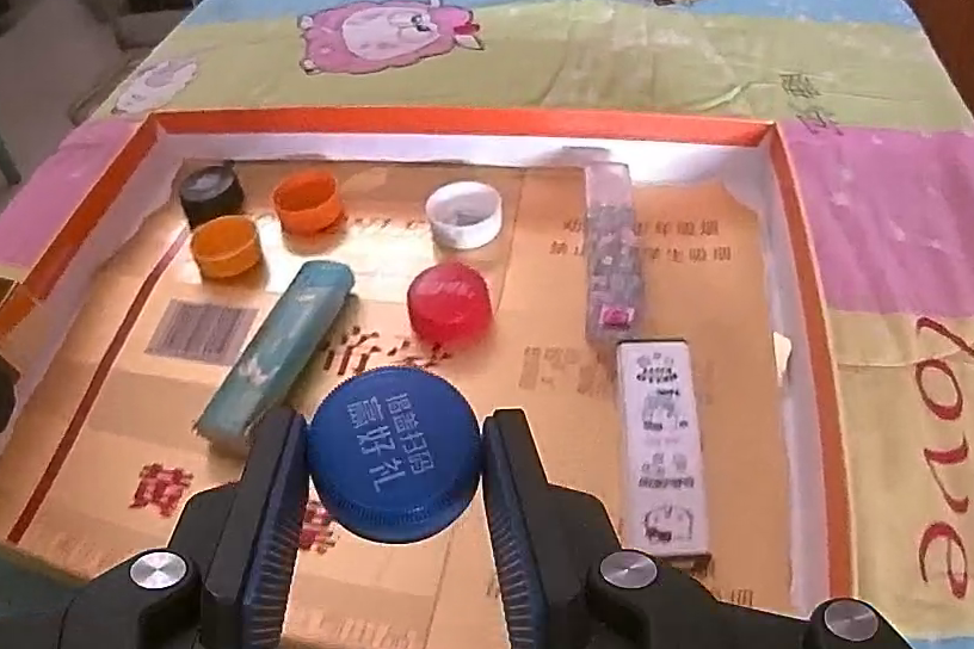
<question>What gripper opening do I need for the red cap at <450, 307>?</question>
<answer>Around 29mm.</answer>
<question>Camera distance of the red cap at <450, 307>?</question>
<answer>Around 257mm.</answer>
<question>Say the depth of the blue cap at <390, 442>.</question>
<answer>Around 116mm.</answer>
